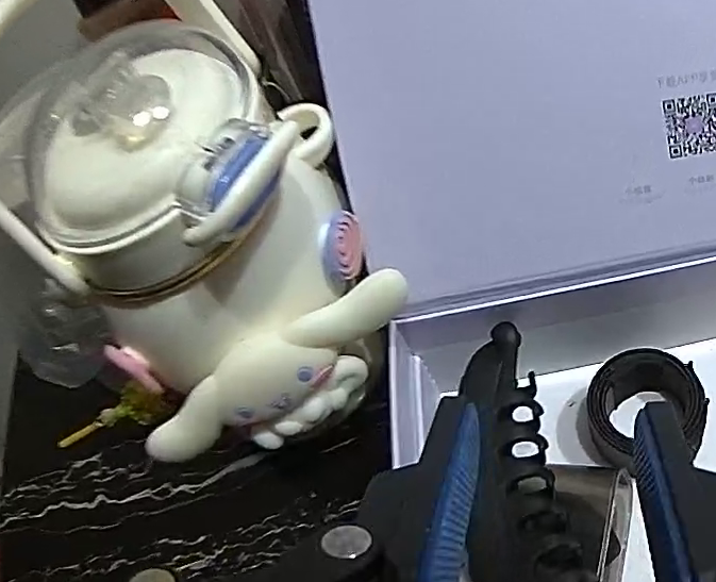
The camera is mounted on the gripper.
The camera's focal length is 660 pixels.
<question>What distance separates point (x=640, y=344) from the camera? Roughly is fine.</question>
<answer>23 centimetres</answer>
<question>Estimate the depth separation of point (x=151, y=0) relative to point (x=508, y=54). Roughly is fine.</question>
<answer>15 centimetres</answer>
<question>Can you tell how far point (x=661, y=406) is from the camera? Roughly is fine.</question>
<answer>11 centimetres</answer>
<question>Tell me the distance between the camera and point (x=512, y=137). Roughly is fine.</question>
<answer>19 centimetres</answer>
<question>Measure point (x=463, y=75) to point (x=151, y=0), straight line. Roughly is fine.</question>
<answer>23 centimetres</answer>
